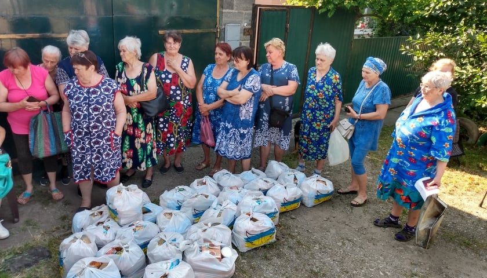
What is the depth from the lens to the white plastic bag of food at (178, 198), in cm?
383.2
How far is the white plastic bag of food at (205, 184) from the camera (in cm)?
403.1
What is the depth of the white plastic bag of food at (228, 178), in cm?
419.9
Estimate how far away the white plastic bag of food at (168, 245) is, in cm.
298.0
